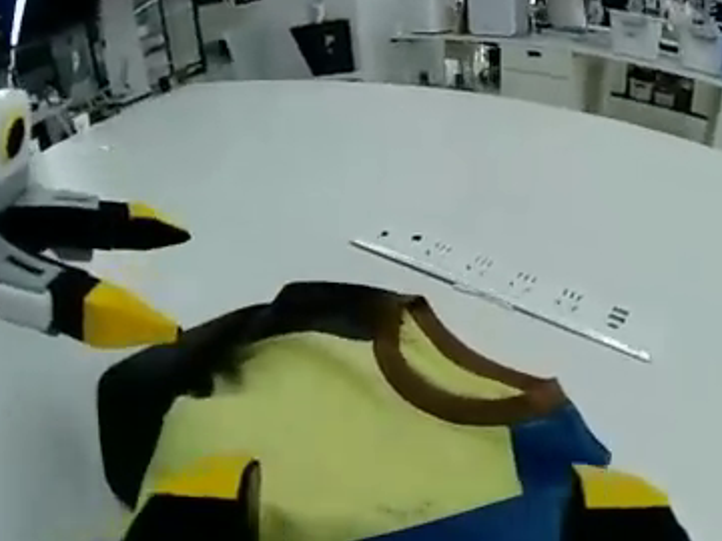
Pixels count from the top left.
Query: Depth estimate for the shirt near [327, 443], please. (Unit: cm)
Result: around 24.0 centimeters
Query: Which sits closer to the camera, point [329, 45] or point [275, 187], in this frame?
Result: point [275, 187]
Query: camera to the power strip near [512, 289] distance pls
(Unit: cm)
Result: around 33.7 centimeters
